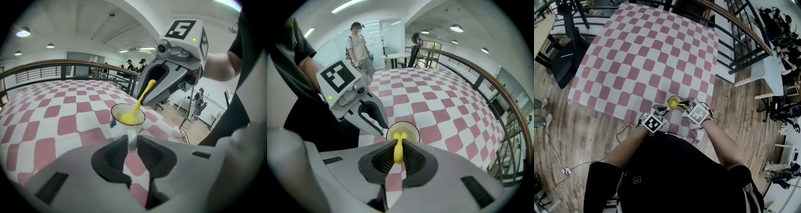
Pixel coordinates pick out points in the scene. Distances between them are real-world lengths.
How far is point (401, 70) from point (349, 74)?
roughly 60.8 centimeters

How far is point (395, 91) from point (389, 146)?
Roughly 32.8 centimeters in a straight line.

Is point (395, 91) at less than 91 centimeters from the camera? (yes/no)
yes

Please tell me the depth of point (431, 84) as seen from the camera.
Depth: 42.0 centimeters.

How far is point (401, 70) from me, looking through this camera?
59.4 centimeters or so.

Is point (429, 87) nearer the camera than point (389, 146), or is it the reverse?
Point (389, 146) is closer.

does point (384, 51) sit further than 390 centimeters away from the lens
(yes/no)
no

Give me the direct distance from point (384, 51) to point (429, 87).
I get 342.9 centimeters.

